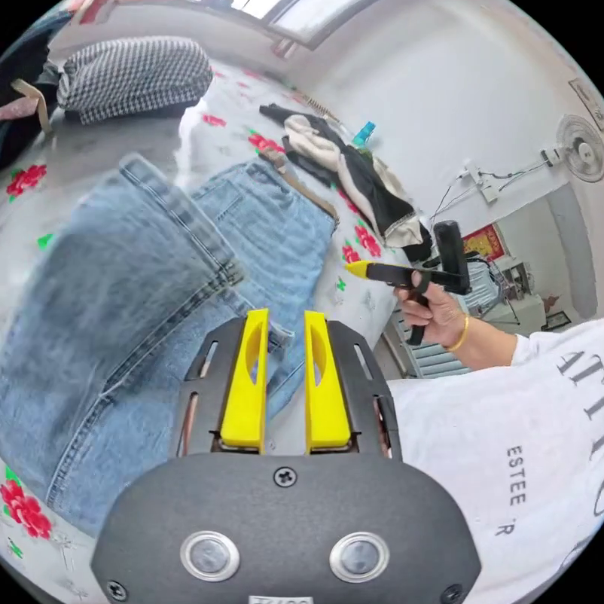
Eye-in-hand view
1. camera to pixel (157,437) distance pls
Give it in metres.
0.155
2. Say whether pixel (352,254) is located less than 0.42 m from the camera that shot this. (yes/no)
no
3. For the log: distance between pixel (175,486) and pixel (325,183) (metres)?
0.778
